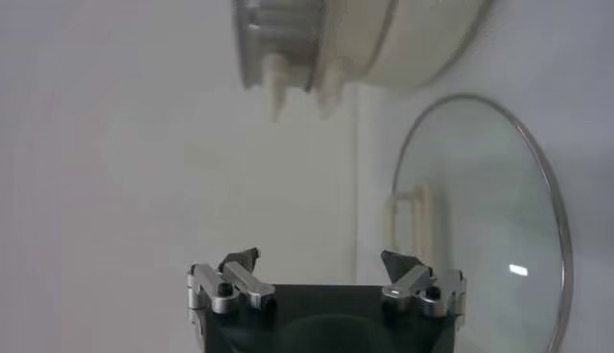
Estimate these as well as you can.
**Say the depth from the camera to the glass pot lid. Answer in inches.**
11.9

